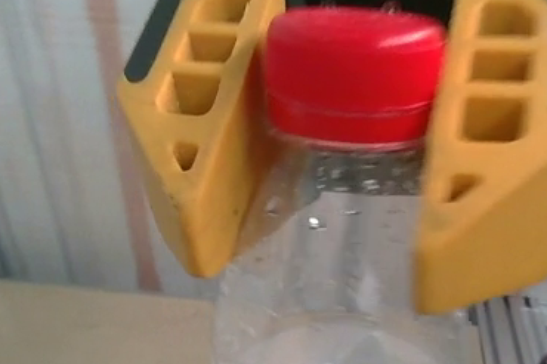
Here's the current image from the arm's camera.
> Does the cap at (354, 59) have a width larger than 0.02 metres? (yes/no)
yes
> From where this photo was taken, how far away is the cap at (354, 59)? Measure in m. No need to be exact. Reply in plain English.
The cap at (354, 59) sits about 0.09 metres away.
